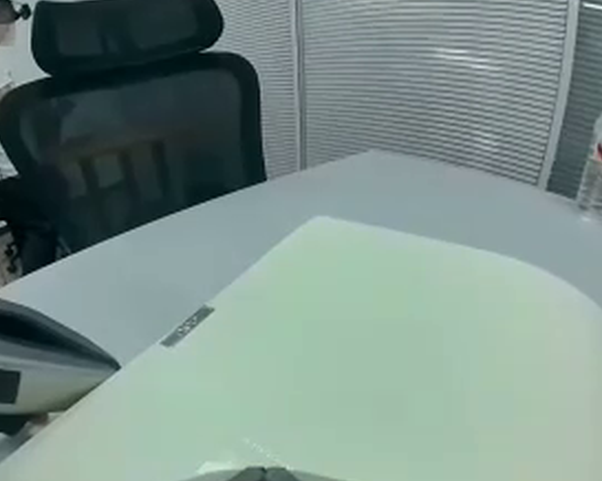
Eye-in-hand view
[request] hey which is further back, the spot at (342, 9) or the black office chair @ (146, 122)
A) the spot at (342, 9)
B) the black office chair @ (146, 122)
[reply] A) the spot at (342, 9)
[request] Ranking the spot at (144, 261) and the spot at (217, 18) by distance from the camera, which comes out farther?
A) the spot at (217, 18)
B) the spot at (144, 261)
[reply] A) the spot at (217, 18)
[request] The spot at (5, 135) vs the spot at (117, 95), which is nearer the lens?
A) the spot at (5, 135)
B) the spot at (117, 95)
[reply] A) the spot at (5, 135)
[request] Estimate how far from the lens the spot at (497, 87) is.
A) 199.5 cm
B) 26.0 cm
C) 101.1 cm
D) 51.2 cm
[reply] C) 101.1 cm
